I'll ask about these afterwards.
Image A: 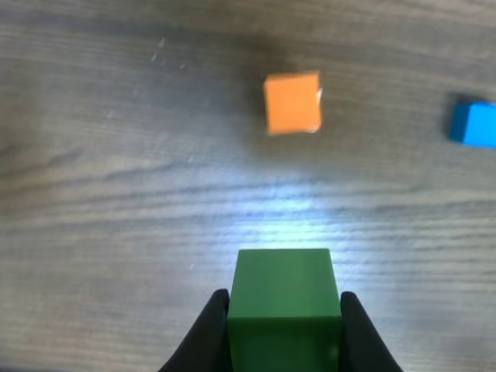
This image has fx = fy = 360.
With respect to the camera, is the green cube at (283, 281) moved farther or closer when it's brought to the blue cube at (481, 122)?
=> farther
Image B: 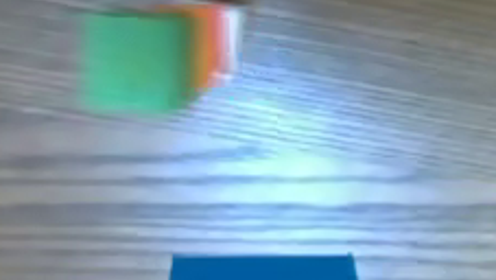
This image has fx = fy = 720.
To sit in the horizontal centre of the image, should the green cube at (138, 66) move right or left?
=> right
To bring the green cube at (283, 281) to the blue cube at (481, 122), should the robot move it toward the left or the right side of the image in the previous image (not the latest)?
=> right
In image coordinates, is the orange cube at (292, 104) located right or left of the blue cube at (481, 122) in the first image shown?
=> left
